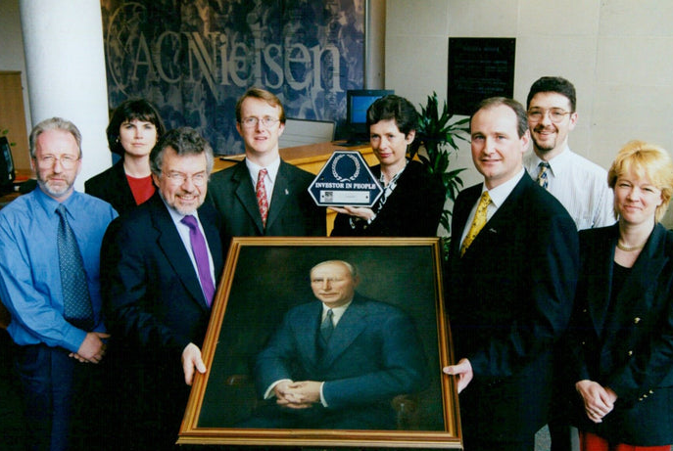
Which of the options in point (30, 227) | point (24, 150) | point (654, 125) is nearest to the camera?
point (30, 227)

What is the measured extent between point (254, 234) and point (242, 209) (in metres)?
0.11

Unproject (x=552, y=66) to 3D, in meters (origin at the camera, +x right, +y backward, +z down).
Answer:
(1.86, -5.60, -1.37)

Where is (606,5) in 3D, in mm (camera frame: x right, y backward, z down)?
(2150, -5165, -1752)

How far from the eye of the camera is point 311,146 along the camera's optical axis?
6.27 m

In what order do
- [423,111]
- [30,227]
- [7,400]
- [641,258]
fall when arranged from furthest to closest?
[423,111], [7,400], [30,227], [641,258]

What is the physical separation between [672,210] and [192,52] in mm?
6454

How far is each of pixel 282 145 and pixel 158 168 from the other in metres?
5.82

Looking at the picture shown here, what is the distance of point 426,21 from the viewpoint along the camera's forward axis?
642 centimetres

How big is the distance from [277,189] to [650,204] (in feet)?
4.44

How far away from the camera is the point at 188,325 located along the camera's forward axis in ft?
7.34

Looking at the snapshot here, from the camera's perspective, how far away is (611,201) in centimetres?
276

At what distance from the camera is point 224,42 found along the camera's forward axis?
8.48 m

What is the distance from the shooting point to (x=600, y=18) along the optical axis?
5219mm

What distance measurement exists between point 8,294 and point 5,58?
850cm

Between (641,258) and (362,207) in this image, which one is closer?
(641,258)

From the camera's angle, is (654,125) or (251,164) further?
(654,125)

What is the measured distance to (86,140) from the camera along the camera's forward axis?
12.7ft

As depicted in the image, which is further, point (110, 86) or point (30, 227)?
point (110, 86)

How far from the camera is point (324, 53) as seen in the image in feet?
24.3

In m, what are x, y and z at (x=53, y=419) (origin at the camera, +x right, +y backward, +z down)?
(-1.13, -2.63, 0.77)

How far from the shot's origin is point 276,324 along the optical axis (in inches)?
82.3

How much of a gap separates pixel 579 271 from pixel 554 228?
278mm
